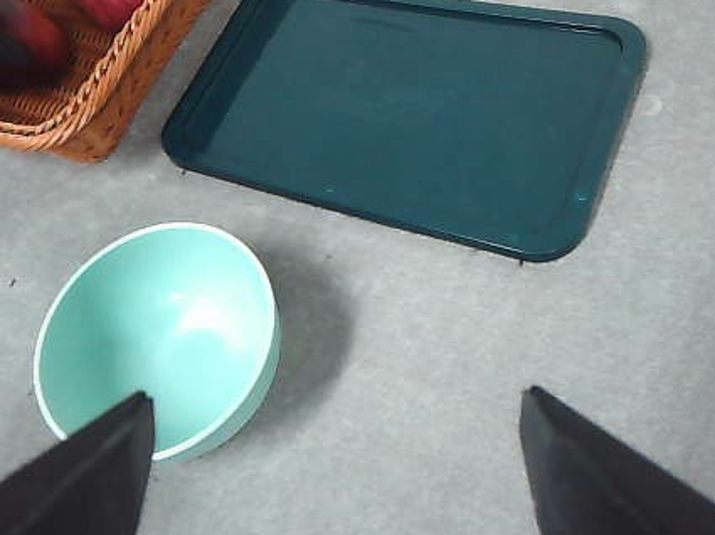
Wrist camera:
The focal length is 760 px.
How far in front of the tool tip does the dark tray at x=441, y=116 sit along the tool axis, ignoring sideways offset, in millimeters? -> 332 mm.
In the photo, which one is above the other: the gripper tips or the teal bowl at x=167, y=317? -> The teal bowl at x=167, y=317.
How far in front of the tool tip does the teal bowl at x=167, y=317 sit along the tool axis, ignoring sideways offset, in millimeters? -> 264 mm.
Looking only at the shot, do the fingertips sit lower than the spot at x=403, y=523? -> No.
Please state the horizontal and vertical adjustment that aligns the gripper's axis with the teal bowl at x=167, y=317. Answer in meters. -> Left by 0.092 m; down by 0.120 m.
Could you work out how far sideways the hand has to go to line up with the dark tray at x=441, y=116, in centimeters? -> Right by 6.1 cm.
